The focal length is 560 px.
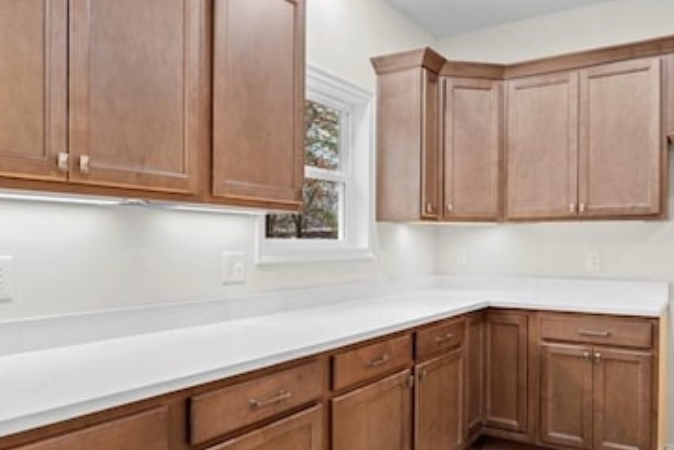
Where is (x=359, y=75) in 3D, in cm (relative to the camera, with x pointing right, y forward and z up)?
(14, 332, 87)

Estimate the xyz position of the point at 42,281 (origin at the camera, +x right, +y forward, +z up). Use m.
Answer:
(-0.92, 1.80, -0.18)

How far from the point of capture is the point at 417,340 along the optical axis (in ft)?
8.33

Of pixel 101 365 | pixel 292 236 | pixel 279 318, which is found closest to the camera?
pixel 101 365

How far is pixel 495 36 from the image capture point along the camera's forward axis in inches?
154

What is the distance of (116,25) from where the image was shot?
1.70 meters

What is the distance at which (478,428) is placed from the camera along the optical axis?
10.4 ft

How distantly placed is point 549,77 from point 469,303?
1.45 m

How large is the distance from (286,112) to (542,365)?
1.99 meters

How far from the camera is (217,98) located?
1.99 meters

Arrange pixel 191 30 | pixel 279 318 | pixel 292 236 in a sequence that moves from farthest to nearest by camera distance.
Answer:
pixel 292 236
pixel 279 318
pixel 191 30

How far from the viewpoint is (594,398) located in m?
2.89

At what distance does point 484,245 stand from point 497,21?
1534mm

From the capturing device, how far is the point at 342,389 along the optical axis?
2047 mm

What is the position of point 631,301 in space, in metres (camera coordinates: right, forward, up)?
(1.74, 3.18, -0.45)

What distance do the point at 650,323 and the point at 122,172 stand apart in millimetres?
2549

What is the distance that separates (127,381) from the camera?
1.38 metres

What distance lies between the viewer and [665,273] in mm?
3231

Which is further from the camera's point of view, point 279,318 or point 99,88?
point 279,318

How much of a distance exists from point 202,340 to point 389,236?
5.86 ft

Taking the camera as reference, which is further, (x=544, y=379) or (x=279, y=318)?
(x=544, y=379)

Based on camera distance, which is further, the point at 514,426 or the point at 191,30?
the point at 514,426

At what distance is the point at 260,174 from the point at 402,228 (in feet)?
5.52
